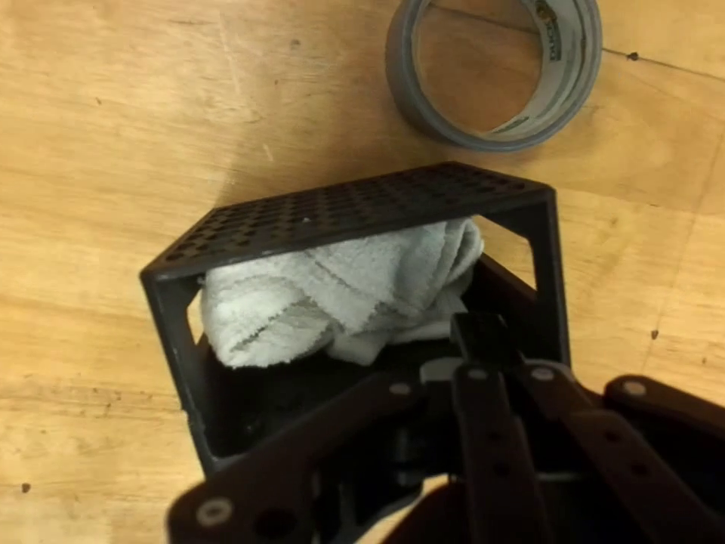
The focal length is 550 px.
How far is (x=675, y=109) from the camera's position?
307 mm

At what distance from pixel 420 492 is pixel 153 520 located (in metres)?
0.283

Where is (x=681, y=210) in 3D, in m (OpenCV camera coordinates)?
(0.189, -0.037, 0.324)

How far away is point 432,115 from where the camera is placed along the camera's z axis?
0.814 feet

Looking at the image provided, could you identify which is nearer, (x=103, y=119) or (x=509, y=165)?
(x=103, y=119)

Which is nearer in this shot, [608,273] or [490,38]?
[490,38]

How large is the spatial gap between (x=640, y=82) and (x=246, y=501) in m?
0.308

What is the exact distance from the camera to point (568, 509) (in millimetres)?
87

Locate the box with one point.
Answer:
[377, 202]

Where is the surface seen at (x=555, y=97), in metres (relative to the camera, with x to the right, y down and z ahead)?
(0.094, -0.085, 0.267)

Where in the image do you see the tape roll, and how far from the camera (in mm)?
(566, 82), 261 mm

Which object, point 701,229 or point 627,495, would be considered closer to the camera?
point 627,495

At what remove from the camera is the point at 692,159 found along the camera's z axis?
12.44 inches

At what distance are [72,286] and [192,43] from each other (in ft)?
0.468

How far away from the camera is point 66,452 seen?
0.327 metres

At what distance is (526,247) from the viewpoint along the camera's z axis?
1.052 feet

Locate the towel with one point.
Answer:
(340,291)

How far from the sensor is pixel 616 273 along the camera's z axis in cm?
33.1

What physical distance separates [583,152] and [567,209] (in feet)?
0.108

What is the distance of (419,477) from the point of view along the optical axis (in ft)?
0.403
